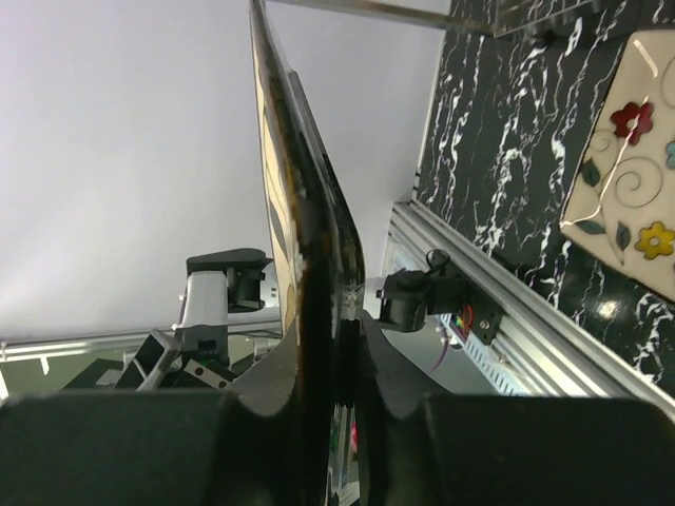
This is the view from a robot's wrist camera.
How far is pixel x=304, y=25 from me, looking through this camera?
70.9cm
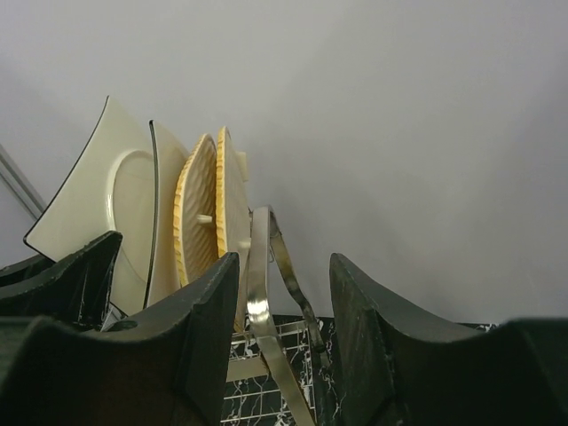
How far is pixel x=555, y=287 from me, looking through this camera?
58.7cm
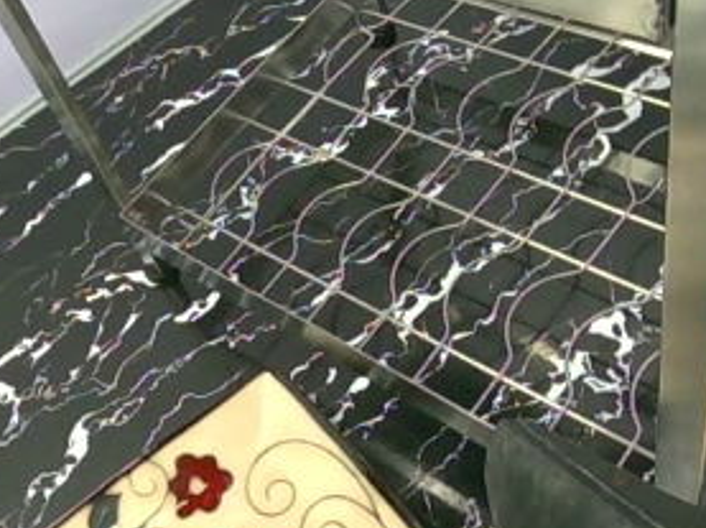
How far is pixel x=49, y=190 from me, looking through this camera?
77.7cm
